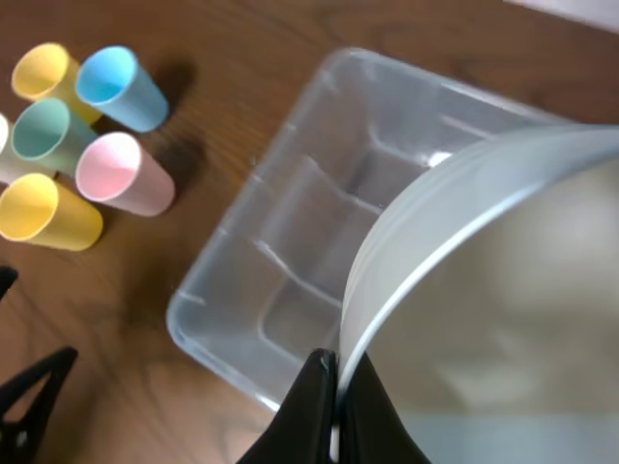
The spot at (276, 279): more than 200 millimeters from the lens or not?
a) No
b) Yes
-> b) Yes
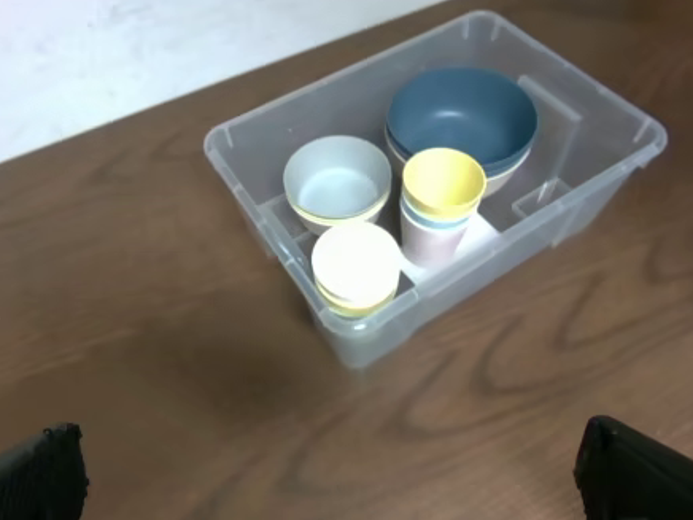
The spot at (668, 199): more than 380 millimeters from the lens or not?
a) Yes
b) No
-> a) Yes
